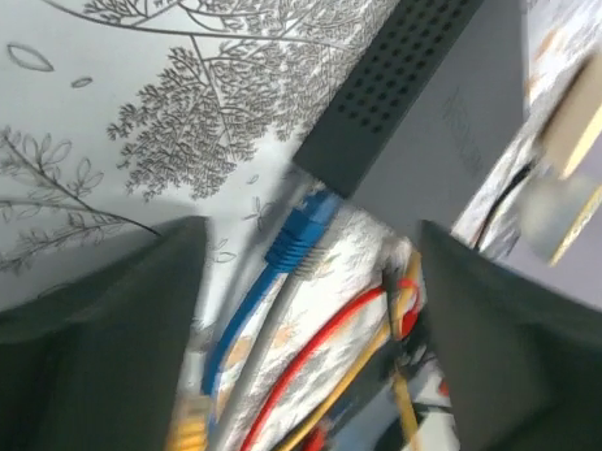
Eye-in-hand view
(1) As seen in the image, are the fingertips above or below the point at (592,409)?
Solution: Above.
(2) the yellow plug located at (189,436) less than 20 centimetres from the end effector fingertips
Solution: Yes.
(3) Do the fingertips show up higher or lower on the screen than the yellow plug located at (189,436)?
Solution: Higher.
